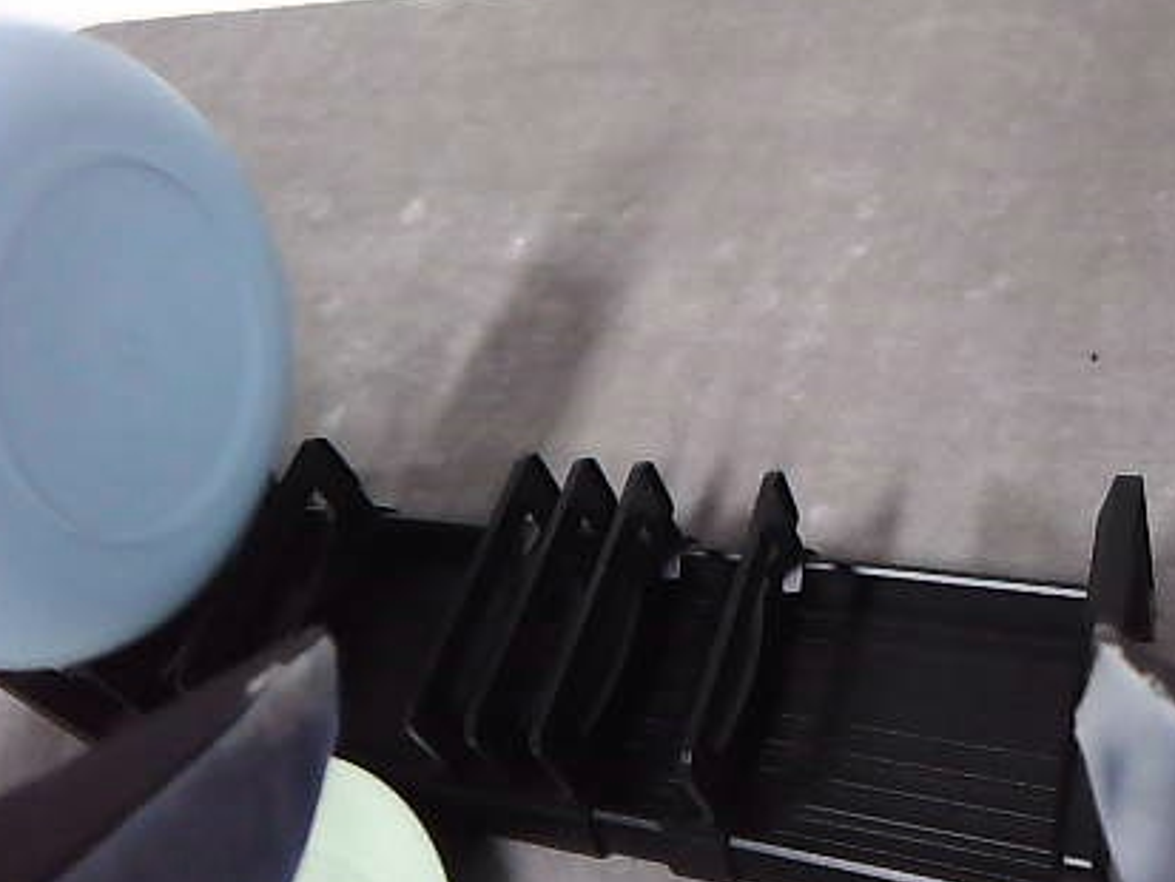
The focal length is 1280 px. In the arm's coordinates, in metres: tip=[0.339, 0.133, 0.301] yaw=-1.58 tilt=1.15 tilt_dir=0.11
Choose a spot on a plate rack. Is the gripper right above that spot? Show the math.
Plate rack: at (891, 732)
Spot straight below the gripper: below the image
Offset right in the image: about -0.009 m
Offset up in the image: about 0.146 m
Image right, in the arm's axes = (cos(yaw), sin(yaw)) = (cos(-1.58), sin(-1.58)) = (-0.009, -1.000)
Image up, in the arm's axes = (-sin(yaw), cos(yaw)) = (1.000, -0.009)
Move = offset right * image right + offset up * image up = -0.009 * (-0.009, -1.000) + 0.146 * (1.000, -0.009) = (0.146, 0.008) m
New position = tip + move = (0.339, 0.133) + (0.146, 0.008) = (0.485, 0.141) m
Distance to move = sqrt(0.146^2 + 0.008^2) = 0.146 m
Lined up (within 0.02 m)? 0.146 >= 0.02, so no
